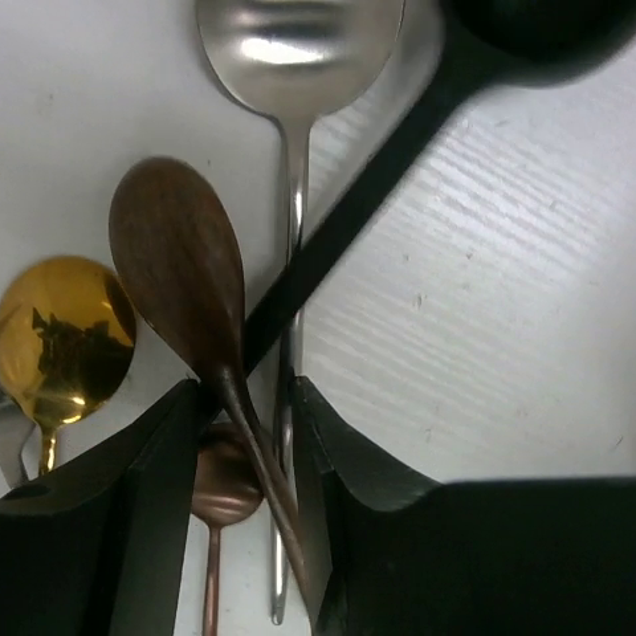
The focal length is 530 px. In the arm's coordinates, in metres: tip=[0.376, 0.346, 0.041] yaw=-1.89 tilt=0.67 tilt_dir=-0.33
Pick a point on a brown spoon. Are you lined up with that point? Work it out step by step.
Brown spoon: at (184, 270)
Spot straight below the gripper: (245, 389)
Gap right in the image: about -0.013 m
Gap up in the image: about 0.037 m
Image right, in the arm's axes = (cos(yaw), sin(yaw)) = (cos(-1.89), sin(-1.89)) = (-0.314, -0.949)
Image up, in the arm's axes = (-sin(yaw), cos(yaw)) = (0.949, -0.314)
Move = gap right * image right + gap up * image up = -0.013 * (-0.314, -0.949) + 0.037 * (0.949, -0.314) = (0.039, 0.001) m
New position = tip + move = (0.376, 0.346) + (0.039, 0.001) = (0.415, 0.347) m
Length of the move = sqrt(0.039^2 + 0.001^2) = 0.039 m
Lined up (within 0.02 m)? 0.039 >= 0.02, so no
